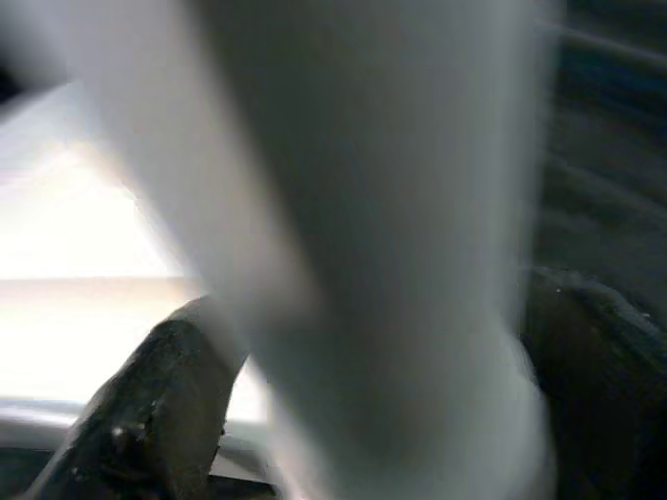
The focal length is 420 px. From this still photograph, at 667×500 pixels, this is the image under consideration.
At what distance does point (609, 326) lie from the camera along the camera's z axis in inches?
2.67

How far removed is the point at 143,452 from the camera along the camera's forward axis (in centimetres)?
5.9

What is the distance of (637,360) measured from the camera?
62 mm

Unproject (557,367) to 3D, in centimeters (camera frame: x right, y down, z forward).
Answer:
(3.9, 2.1, 7.3)

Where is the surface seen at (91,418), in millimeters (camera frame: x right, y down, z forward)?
(-34, 24, 58)

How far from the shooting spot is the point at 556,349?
7.4cm

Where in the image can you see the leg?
(366,260)

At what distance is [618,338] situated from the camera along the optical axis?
0.066m

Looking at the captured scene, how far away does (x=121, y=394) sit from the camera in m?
0.060

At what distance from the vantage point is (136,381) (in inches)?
2.43

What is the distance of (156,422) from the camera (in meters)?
0.061
